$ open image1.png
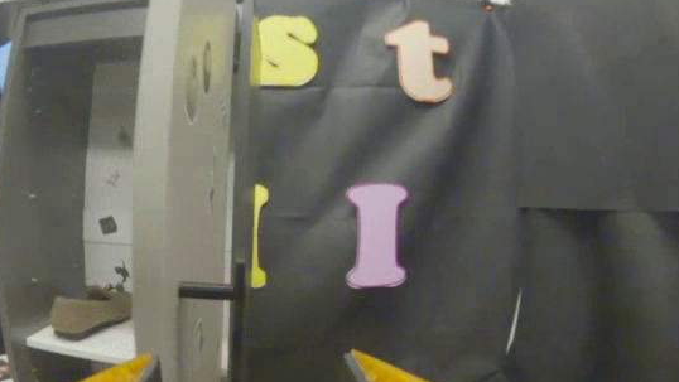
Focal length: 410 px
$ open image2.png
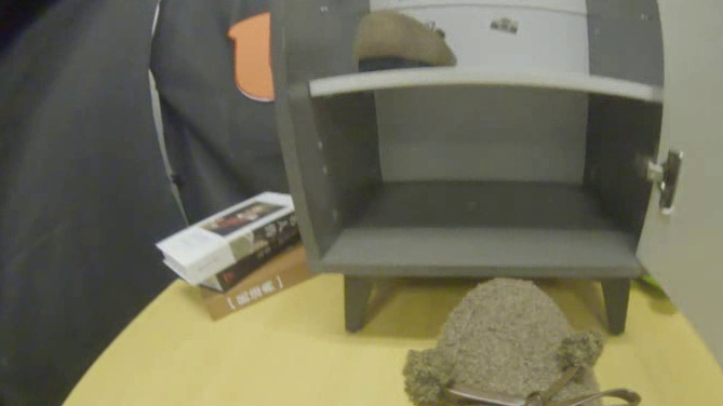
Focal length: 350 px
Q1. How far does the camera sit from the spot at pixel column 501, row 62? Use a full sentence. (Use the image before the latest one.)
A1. The range from the camera to the spot at pixel column 501, row 62 is 109.1 cm.

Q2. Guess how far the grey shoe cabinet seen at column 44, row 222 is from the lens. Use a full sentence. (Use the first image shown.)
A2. Looking through the camera, the grey shoe cabinet seen at column 44, row 222 is about 58.0 cm away.

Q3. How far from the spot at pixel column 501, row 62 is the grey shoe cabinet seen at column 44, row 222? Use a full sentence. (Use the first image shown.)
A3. Going straight from the grey shoe cabinet seen at column 44, row 222 to the spot at pixel column 501, row 62 covers 124.3 cm.

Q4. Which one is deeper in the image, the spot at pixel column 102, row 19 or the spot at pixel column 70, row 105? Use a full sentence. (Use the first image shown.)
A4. As for the spot at pixel column 70, row 105 and the spot at pixel column 102, row 19, the farther away is the spot at pixel column 70, row 105.

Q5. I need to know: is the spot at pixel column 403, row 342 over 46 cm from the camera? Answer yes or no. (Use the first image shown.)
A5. Yes

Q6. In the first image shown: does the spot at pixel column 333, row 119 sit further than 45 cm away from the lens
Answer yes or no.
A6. Yes

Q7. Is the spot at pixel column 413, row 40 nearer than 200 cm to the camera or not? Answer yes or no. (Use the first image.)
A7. Yes

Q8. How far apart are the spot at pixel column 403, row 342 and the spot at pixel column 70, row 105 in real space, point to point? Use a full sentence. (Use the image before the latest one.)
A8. The direct distance between the spot at pixel column 403, row 342 and the spot at pixel column 70, row 105 works out to 103.5 cm.

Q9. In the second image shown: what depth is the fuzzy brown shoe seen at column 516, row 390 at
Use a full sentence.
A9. The camera sees the fuzzy brown shoe seen at column 516, row 390 at a depth of 10.1 cm.

